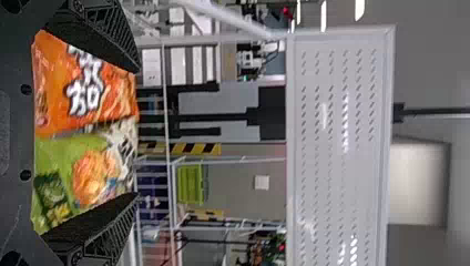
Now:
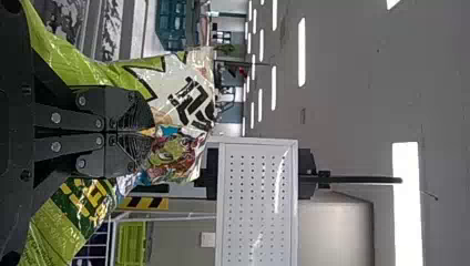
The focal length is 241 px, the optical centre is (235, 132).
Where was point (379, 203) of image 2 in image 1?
[459, 141]
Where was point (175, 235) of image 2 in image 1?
[230, 178]
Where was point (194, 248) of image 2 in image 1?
[249, 190]
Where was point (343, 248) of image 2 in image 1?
[409, 192]
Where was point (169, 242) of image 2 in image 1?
[224, 184]
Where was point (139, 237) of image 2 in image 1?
[196, 179]
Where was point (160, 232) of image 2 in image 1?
[215, 175]
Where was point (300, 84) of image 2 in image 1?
[357, 17]
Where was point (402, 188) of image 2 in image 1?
out of view
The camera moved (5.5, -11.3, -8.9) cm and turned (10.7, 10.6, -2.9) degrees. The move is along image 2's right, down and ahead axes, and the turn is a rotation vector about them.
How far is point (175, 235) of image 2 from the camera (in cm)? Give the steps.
Same point in image 1: (230, 178)
Lens distortion: small
Corrected for the turn = (230, 178) rotated by (-10.7, -10.6, 2.9) degrees = (179, 227)
Disparity in y = 227 - 235 = -8 px, too small to triangulate
Estimated depth ~ 211.9 cm
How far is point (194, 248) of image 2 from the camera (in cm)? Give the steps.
Same point in image 1: (249, 190)
Lens distortion: small
Corrected for the turn = (249, 190) rotated by (-10.7, -10.6, 2.9) degrees = (199, 241)
Disparity in y = 241 - 248 = -7 px, too small to triangulate
Estimated depth ~ 211.8 cm
